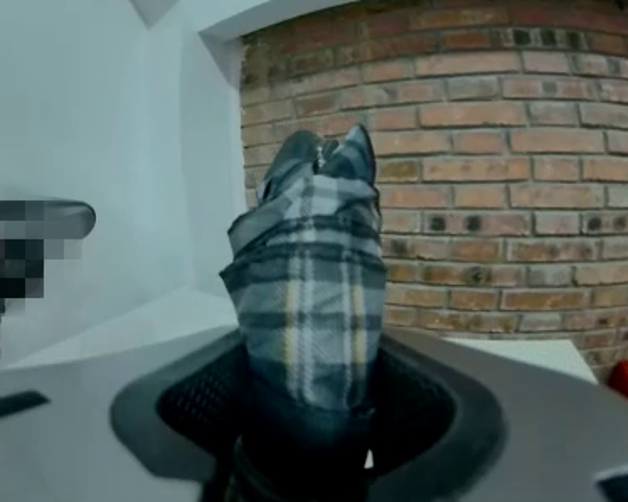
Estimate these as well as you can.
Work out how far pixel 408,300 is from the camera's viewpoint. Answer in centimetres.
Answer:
Estimated at 62 centimetres.
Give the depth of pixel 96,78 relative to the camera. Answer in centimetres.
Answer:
Maybe 39 centimetres.
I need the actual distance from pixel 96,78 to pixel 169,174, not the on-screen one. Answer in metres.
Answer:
0.30 metres
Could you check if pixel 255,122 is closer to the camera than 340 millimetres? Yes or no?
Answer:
no
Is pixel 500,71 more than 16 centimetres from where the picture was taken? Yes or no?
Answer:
yes
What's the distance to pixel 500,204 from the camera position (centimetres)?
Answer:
Depth: 48 centimetres.
